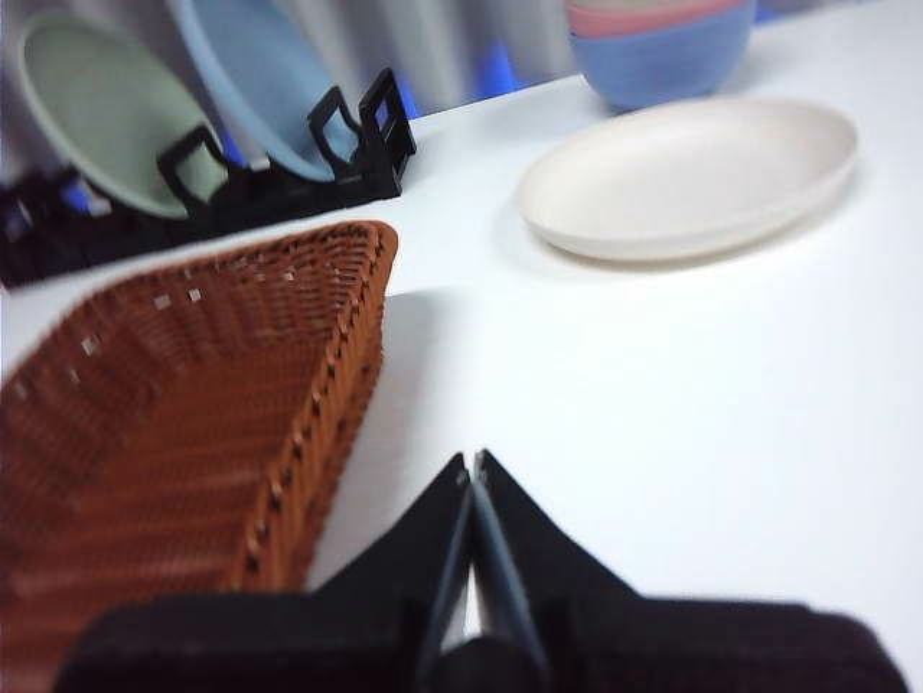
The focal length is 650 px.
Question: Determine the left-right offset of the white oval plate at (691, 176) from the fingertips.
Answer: right 146 millimetres

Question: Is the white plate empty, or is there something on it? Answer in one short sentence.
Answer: The white plate is empty.

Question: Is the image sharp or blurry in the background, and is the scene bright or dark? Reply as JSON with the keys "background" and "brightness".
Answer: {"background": "blurry", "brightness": "bright"}

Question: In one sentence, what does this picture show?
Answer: A black gripper points across a white surface holding a brown woven basket, a white plate, stacked bowls and a black rack with a green and a blue plate.

